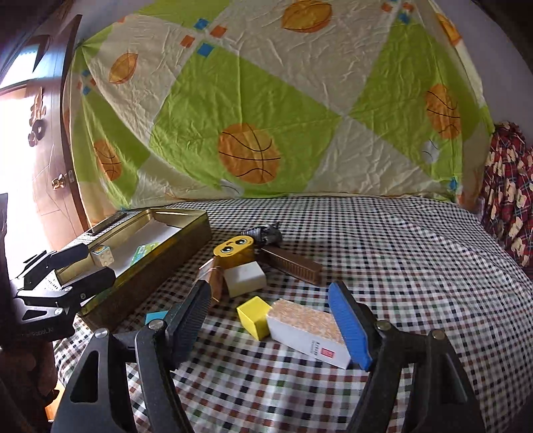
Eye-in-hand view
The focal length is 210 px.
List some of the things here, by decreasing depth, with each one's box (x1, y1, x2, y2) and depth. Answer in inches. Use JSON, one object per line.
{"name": "yellow tin with eyes", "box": [214, 235, 256, 269], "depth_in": 10.6}
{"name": "small brown box", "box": [259, 246, 322, 286], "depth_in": 9.5}
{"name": "white block", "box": [224, 261, 266, 297], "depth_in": 9.2}
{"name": "small brown box", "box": [57, 208, 212, 331], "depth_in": 8.3}
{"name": "yellow cube", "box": [237, 296, 271, 341], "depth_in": 6.8}
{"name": "blue block", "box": [145, 310, 168, 325], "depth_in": 6.5}
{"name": "white rectangular box", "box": [266, 299, 351, 369], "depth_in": 5.2}

